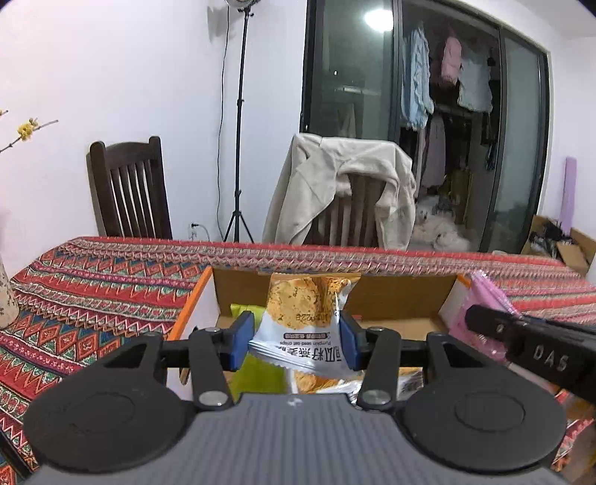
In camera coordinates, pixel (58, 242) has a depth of 490 millimetres.
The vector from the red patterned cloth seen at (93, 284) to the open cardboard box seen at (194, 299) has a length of 270 millimetres.
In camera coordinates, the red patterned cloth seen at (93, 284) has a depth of 376 millimetres.
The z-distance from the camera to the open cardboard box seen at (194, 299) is 256 millimetres.
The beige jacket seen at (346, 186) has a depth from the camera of 1079 millimetres.
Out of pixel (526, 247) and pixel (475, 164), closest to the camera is pixel (526, 247).
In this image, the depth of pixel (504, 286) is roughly 447 millimetres.
